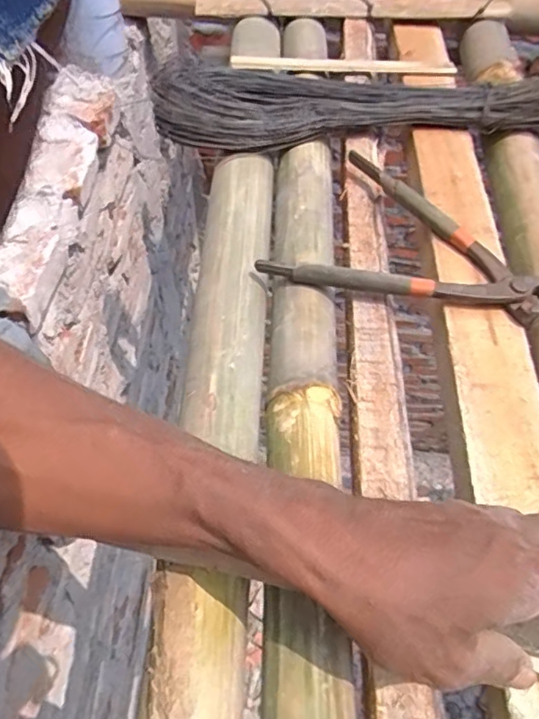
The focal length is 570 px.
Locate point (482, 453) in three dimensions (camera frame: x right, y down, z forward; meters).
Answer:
(0.133, 0.059, 0.353)

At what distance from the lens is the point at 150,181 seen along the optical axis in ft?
3.292

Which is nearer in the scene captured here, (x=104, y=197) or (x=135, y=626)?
(x=104, y=197)

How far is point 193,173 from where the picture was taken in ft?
4.548

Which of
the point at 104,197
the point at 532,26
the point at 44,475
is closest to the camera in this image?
the point at 44,475

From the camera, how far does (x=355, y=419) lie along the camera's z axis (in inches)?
14.95

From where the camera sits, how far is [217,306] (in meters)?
0.422

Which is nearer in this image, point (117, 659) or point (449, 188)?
point (449, 188)

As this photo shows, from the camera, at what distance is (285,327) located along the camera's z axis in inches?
16.44

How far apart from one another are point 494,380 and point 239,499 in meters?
0.223

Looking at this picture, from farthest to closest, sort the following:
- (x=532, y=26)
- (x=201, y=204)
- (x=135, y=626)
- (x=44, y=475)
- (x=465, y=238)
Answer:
(x=201, y=204)
(x=135, y=626)
(x=532, y=26)
(x=465, y=238)
(x=44, y=475)

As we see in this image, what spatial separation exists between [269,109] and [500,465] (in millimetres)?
365

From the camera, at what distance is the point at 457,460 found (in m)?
0.372

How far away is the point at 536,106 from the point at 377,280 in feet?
0.946

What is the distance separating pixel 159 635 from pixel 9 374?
155mm

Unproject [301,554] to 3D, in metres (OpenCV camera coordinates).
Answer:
(0.013, 0.079, 0.233)

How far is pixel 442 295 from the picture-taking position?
0.409 m

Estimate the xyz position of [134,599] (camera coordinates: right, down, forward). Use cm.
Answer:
(-25.1, 44.9, 109.2)

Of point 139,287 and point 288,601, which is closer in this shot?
point 288,601

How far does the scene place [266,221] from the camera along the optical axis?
1.610ft

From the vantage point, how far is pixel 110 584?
0.945 meters

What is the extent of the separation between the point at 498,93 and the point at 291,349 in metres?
0.347
